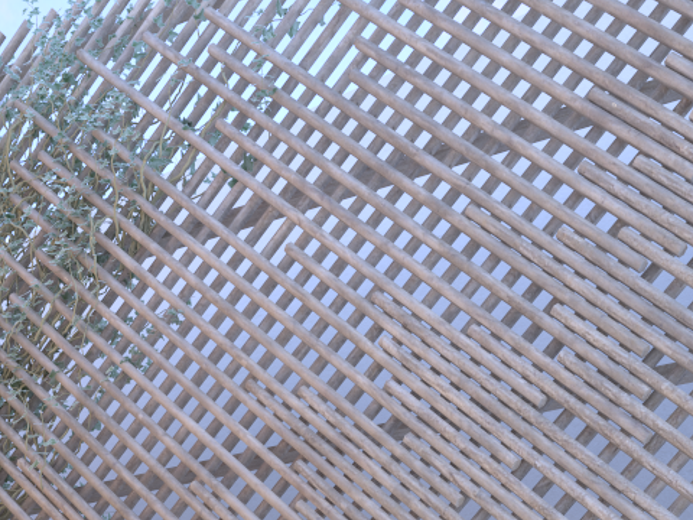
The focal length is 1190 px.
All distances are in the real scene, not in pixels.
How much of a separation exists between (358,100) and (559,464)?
1361 millimetres

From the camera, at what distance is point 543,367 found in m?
3.27

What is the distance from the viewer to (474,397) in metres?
3.31

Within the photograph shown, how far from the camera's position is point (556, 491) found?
4.38 m

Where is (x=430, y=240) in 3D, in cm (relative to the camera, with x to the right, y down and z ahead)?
(23, -4, 360)

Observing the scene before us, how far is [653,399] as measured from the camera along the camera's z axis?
10.4 feet

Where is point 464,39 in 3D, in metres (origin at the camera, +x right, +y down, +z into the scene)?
(0.32, -0.53, 3.88)

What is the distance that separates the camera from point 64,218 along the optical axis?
423 cm

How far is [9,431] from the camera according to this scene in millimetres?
3925

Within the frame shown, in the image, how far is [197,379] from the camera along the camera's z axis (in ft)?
12.4

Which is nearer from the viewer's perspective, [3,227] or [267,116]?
[267,116]

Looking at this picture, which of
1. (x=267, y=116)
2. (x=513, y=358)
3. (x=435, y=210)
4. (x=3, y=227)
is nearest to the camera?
(x=513, y=358)

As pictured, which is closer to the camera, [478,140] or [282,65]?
[478,140]

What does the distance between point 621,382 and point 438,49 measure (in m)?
1.16

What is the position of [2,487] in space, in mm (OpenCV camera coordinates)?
(-1086, 641, 3861)

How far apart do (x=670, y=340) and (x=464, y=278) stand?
191cm

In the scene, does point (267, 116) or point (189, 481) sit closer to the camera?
point (189, 481)

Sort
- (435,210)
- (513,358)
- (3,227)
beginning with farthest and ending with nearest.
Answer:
1. (3,227)
2. (435,210)
3. (513,358)

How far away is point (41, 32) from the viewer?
4.77m

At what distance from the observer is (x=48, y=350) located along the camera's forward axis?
4.07 meters

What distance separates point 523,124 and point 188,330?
1.09 m

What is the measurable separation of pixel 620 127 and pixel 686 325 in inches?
22.7

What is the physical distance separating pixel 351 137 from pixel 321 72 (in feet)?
0.84
